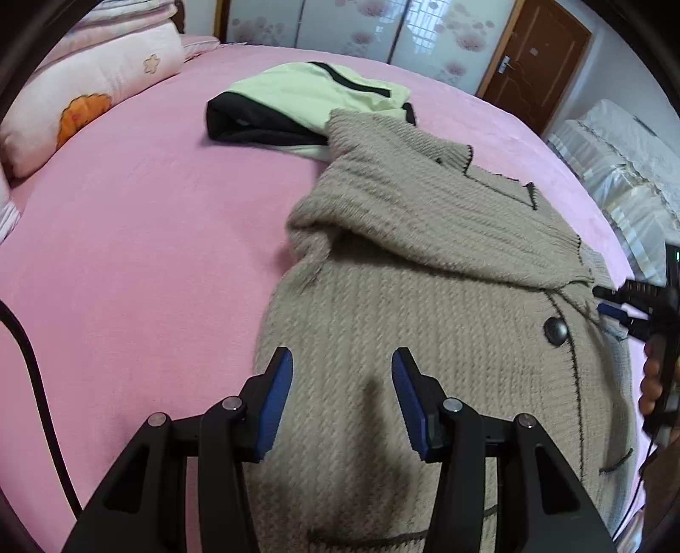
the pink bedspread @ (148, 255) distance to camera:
0.147 metres.
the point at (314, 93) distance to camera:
0.289 metres.
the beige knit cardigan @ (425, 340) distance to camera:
0.149 metres.
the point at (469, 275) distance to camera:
0.189 metres.
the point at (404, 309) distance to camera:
0.160 metres.
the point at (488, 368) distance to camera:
0.146 metres.
